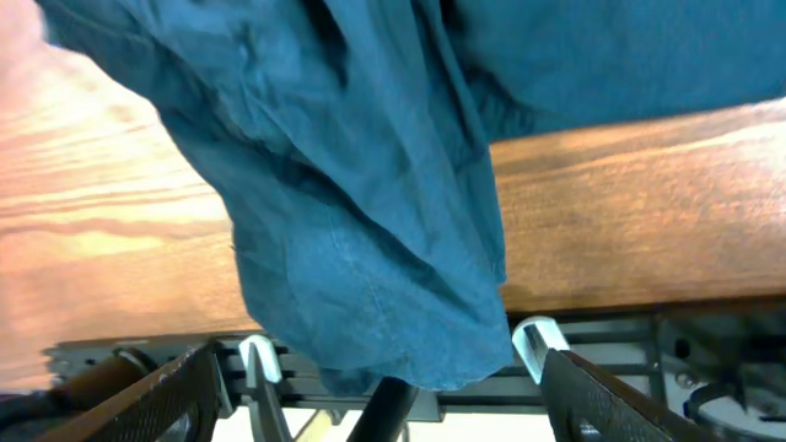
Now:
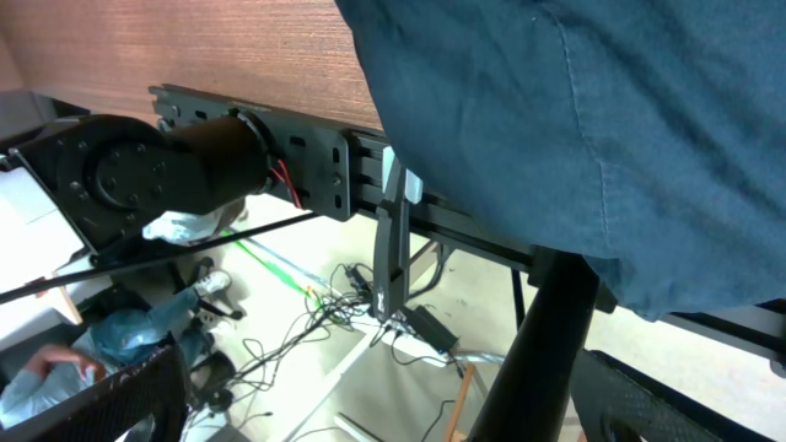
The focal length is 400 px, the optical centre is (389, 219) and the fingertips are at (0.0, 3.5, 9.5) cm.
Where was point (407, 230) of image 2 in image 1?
[278, 406]
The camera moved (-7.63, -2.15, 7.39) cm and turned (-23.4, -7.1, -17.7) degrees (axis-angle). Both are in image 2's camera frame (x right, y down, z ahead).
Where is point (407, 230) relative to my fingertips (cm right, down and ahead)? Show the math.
Match in image 1: (278, 406)
Lens distortion: small
Without the rotation = (278, 406) rotated by (23.4, 7.1, 17.7) degrees = (314, 200)
Shift in x = 314 - 407 = -93 px
Pixels from centre = 314 - 389 = -75 px
Depth = (focal length * move right - pixels from centre * move ahead) / shift = (400 * (-7.63) - (-75) * 7.39) / (-93) = (-3052 - (-554.25)) / (-93) = -2497.75 / (-93) = 26.9 cm
Right of the camera = (x - centre x) * depth / focal length = (407 - 389) * 26.9 / 400 = 1.2 cm
Down from the camera = (y - centre y) * depth / focal length = (230 - 219) * 26.9 / 400 = 0.7 cm
From the fingertips = (right, down, depth) - fingertips = (1.2, 0.7, 26.9) - (0.0, 3.5, 9.5) = (1.2, -2.8, 17.4) cm
Between the fingers? no
